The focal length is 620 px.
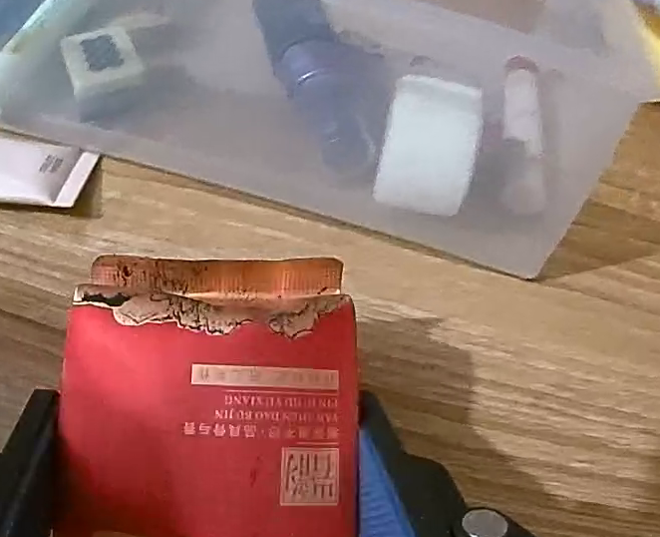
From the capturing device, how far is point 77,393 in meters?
0.100

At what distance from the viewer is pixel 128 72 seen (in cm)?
15.9

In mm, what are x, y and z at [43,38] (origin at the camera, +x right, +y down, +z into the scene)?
(-80, -67, 154)

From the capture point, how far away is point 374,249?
181mm

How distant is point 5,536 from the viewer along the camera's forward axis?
2.71 inches

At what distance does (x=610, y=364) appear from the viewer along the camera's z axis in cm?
16.5

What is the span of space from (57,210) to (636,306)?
0.184 metres

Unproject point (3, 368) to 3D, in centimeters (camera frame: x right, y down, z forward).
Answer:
(-8.1, 2.6, 13.7)

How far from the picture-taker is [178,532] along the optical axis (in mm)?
92

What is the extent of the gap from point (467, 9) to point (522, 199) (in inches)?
6.13

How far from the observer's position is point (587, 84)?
125 mm

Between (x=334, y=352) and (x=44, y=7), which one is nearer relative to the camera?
(x=334, y=352)

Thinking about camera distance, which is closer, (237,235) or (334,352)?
(334,352)

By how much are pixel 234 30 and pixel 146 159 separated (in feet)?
0.205

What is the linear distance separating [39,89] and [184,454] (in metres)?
0.132

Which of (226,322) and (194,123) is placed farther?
(194,123)

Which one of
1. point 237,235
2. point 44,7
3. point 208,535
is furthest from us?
point 237,235

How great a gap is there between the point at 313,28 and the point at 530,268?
0.093 meters

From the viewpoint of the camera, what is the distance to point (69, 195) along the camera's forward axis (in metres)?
0.171

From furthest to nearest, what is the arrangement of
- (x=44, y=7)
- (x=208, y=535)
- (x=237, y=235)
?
(x=237, y=235), (x=44, y=7), (x=208, y=535)

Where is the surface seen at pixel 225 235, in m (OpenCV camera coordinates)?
(-0.030, -0.010, 0.176)

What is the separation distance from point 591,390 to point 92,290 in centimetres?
13.1

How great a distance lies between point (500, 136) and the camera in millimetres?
144
